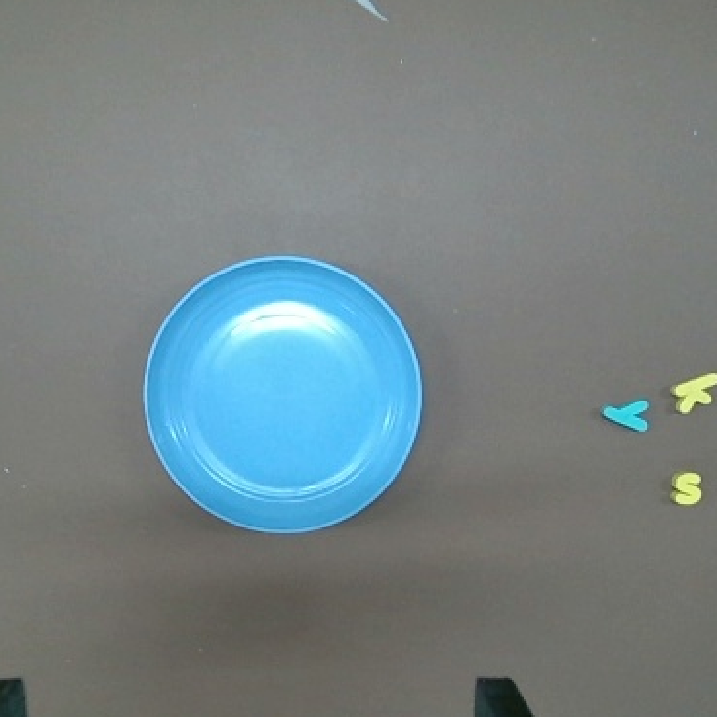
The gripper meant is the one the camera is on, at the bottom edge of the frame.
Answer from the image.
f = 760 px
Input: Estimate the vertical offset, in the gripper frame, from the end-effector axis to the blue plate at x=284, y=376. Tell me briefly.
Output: You'd move 5 cm up.
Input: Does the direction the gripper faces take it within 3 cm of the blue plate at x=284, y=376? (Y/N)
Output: N.
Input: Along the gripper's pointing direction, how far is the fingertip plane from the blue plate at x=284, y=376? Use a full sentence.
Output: The forward distance from the fingertips along the approach axis to the blue plate at x=284, y=376 is 39 cm.
